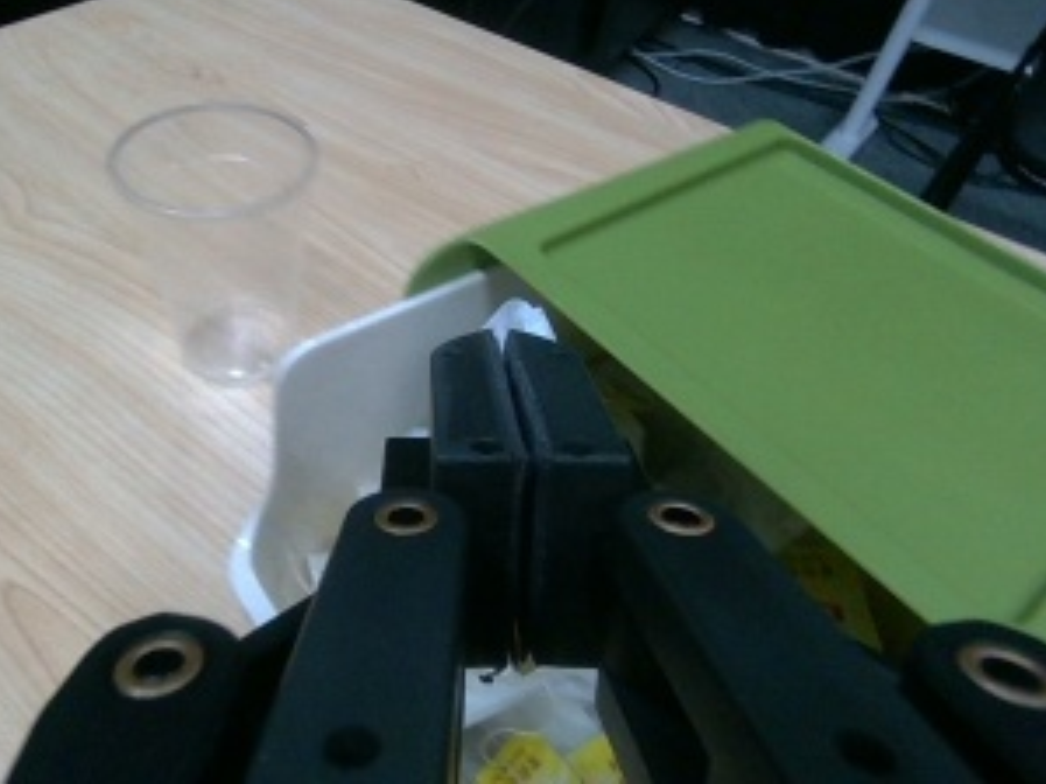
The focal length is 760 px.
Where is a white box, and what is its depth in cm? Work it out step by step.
Location: (358, 379)
Endpoints: (228, 568), (433, 289)
Apparent span = √((433 - 228)² + (568 - 289)²) = 346 px
Actual span ≈ 9.0 cm
Depth = focal length × actual span / apparent span = 760 × 9.0 / 346 = 19.8 cm
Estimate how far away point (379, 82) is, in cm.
50.3
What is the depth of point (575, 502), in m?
0.079
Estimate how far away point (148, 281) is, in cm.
35.1
